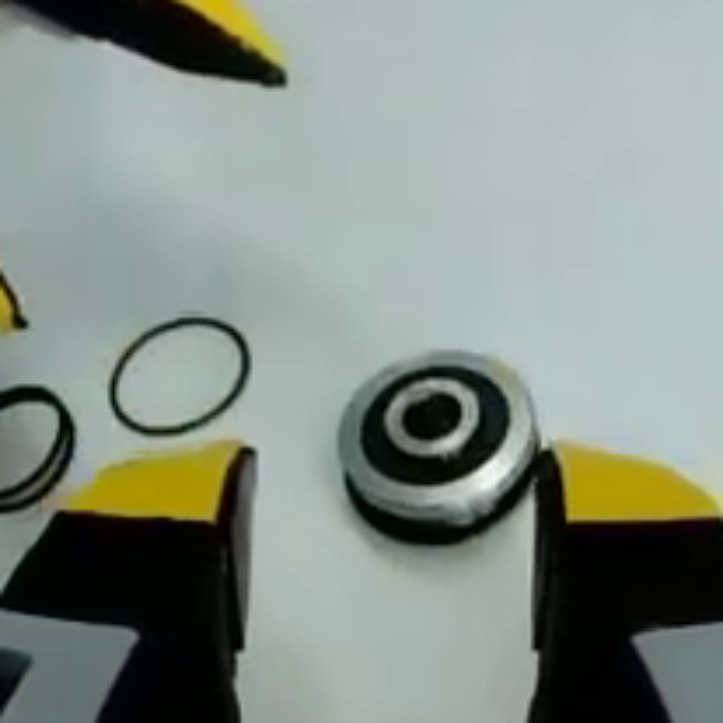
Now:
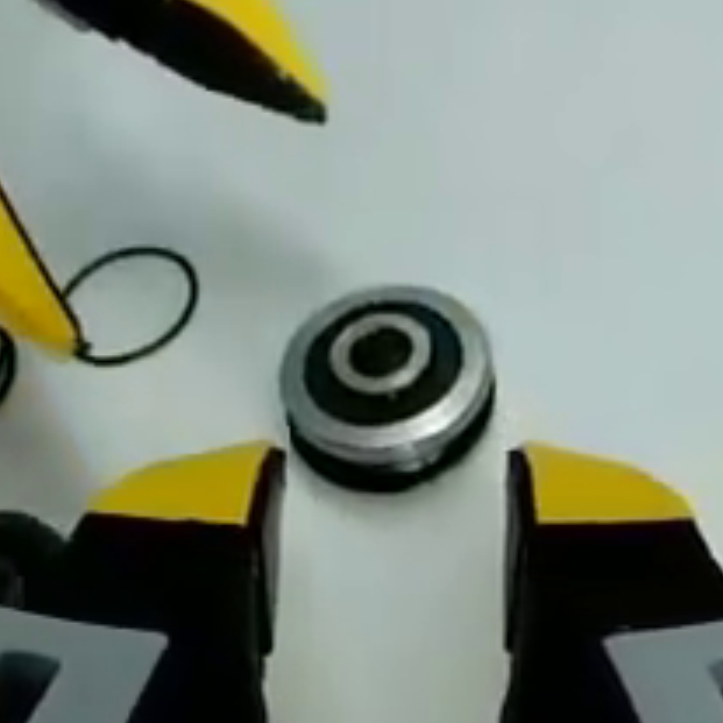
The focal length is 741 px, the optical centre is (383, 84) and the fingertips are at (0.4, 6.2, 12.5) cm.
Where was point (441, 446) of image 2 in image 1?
[493, 502]
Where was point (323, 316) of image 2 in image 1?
[375, 382]
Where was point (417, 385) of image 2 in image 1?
[468, 447]
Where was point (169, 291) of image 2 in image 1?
[221, 362]
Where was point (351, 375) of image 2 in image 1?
[405, 439]
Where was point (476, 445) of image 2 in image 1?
[523, 497]
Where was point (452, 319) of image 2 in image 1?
[497, 381]
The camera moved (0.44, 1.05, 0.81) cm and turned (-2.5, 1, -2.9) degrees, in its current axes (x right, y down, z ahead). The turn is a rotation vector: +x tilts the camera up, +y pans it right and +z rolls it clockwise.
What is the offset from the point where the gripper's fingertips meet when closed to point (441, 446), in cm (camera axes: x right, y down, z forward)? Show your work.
Match in image 1: (493, 502)
Lens distortion: too large to triangulate
Estimated depth: about 12.7 cm
Right of the camera: about 1.1 cm
Down from the camera: about 6.8 cm
From the fingertips = (right, down, depth) - fingertips = (1.1, 6.8, 12.7) - (0.4, 6.2, 12.5) = (0.7, 0.6, 0.2) cm
Would closing now pinch that exact spot? yes
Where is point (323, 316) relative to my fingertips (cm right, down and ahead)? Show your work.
Match in image 1: (375, 382)
Lens distortion: too large to triangulate
Estimated depth: about 15.1 cm
Right of the camera: about -1.3 cm
Down from the camera: about 4.9 cm
From the fingertips = (right, down, depth) - fingertips = (-1.3, 4.9, 15.1) - (0.4, 6.2, 12.5) = (-1.7, -1.3, 2.6) cm
Would closing now pinch that exact spot? no
